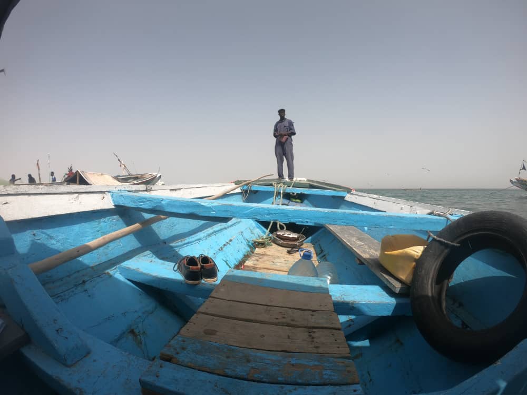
Which of the wooden plank walkway at <266, 335> and the blue painted plank at <276, 213> is the camera farther from?
Answer: blue painted plank
Is pixel <104, 227> nearer than 2 feet to the camera or not? Reply YES or NO.
Answer: NO
Please report the distance between the lens and pixel <403, 239>. Give it in feet.
Answer: 4.6
What's the distance from my viewpoint to the pair of shoes at <197, 269> (feet)?
Answer: 4.5
Camera distance of pixel <213, 208> (feet)?
Answer: 4.5
